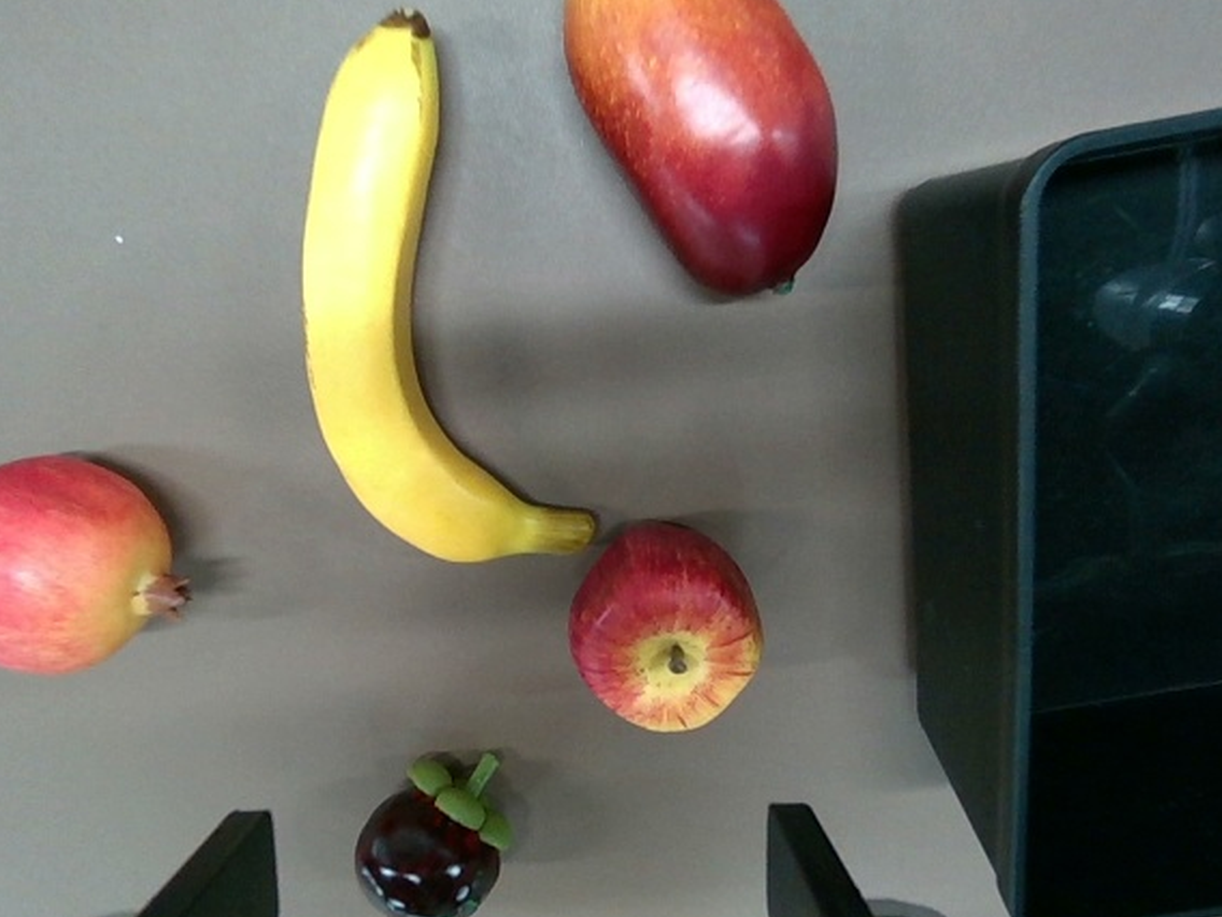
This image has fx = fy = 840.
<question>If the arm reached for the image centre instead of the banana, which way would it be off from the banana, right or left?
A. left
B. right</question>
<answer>B</answer>
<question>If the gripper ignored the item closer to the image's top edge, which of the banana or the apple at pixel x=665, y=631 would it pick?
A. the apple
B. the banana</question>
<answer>A</answer>
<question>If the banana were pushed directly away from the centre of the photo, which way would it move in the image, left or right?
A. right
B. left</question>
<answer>B</answer>
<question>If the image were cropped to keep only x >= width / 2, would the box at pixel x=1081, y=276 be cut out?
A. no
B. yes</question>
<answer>A</answer>
